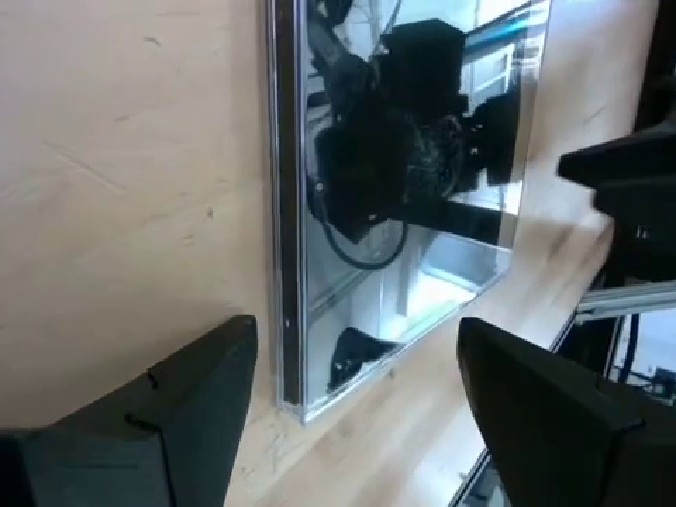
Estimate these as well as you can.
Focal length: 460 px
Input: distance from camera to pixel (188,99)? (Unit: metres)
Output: 0.080 metres
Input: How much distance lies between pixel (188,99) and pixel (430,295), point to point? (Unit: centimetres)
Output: 11.1 centimetres
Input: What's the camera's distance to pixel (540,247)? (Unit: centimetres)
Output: 26.8 centimetres
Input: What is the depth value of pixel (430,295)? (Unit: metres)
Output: 0.164 metres
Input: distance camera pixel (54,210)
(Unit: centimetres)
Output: 6.8 centimetres
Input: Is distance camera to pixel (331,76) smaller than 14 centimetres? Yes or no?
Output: yes
